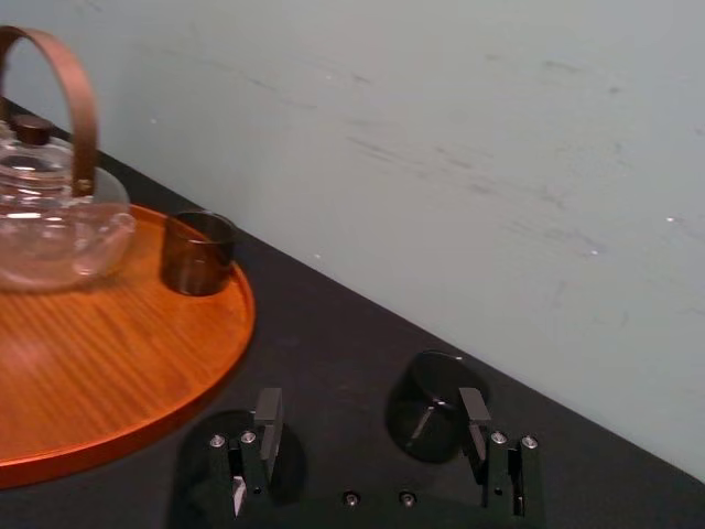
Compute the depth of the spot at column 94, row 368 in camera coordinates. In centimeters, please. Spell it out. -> Thirty-one centimetres
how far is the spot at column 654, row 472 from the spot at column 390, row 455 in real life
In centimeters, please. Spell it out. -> Twenty-nine centimetres
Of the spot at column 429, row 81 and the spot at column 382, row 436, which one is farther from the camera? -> The spot at column 429, row 81
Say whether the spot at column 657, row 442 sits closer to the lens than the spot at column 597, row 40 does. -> No
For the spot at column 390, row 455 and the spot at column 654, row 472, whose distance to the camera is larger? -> The spot at column 654, row 472
